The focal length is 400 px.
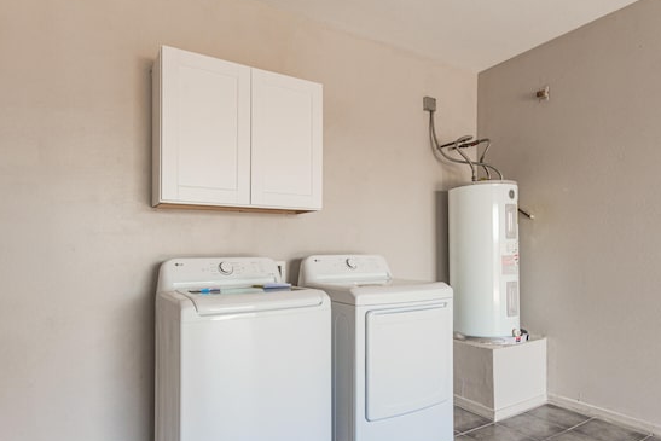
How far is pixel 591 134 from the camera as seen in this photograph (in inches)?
105

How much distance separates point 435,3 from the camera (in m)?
2.44

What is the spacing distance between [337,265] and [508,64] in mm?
2181

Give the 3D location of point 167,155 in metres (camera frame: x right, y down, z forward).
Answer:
(-0.74, -0.30, 1.79)

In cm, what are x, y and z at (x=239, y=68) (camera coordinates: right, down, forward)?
(-45, -76, 199)

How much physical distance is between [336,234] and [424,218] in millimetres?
838

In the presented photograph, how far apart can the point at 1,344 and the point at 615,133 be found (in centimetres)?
346

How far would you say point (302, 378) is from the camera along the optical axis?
1625 mm

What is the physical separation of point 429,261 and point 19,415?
2.60m

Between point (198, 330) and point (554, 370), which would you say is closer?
point (198, 330)

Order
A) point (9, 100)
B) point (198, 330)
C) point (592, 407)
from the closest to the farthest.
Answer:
1. point (198, 330)
2. point (9, 100)
3. point (592, 407)

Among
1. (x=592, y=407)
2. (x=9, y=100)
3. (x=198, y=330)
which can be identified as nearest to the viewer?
(x=198, y=330)

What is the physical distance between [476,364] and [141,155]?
2360mm

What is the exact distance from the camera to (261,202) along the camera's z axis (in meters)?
2.04

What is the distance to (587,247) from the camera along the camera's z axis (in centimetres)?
265

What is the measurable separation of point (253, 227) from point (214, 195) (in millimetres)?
436

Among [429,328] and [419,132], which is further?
[419,132]

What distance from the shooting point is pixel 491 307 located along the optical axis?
2.70 m

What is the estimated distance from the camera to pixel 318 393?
167cm

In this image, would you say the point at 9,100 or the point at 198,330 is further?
the point at 9,100

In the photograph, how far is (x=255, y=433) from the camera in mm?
1500

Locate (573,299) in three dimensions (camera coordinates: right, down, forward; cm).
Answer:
(162, 53, 271)

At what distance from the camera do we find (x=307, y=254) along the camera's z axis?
2.48m
